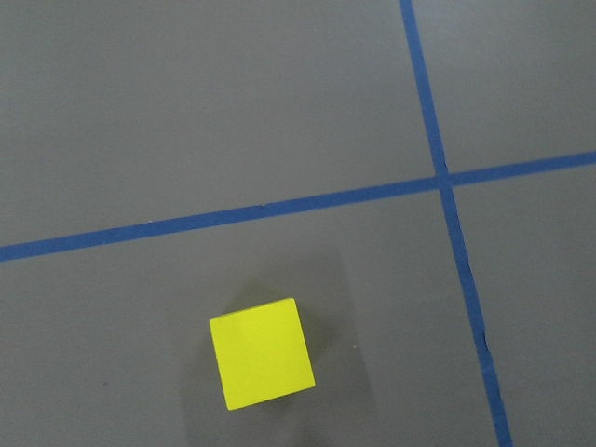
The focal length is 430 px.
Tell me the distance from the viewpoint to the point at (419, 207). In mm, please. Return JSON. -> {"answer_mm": 316}
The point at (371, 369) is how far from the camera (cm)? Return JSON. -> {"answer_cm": 29.7}
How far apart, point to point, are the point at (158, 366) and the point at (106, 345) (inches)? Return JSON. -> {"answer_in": 1.5}
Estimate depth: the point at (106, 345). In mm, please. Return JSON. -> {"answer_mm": 286}
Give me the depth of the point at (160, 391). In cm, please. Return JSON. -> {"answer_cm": 28.5}
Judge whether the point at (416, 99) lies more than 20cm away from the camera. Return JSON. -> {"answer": true}
